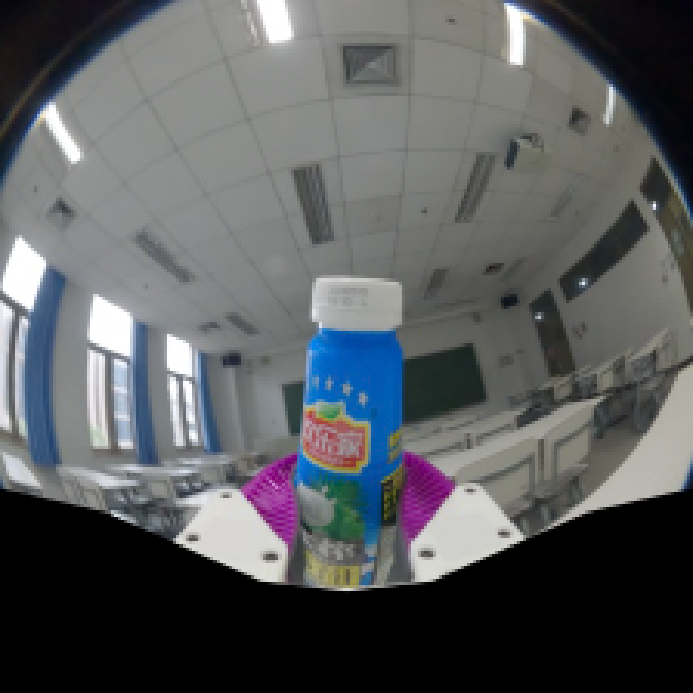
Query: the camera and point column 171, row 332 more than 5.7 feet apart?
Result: Yes
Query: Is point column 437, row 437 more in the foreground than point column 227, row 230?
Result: Yes
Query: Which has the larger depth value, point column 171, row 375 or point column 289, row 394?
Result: Point column 289, row 394
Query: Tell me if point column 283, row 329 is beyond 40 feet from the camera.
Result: No
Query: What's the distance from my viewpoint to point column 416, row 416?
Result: About 20.1 feet
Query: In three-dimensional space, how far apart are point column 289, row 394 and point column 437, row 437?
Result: About 15.8 feet
